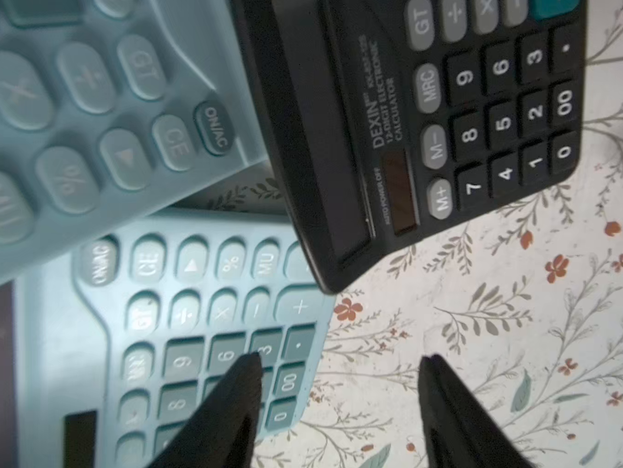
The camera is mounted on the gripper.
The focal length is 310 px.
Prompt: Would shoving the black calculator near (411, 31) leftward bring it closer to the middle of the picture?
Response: Yes

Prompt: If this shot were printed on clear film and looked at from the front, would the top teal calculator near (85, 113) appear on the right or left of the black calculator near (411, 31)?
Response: Left

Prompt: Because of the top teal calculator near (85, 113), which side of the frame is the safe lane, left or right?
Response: Right

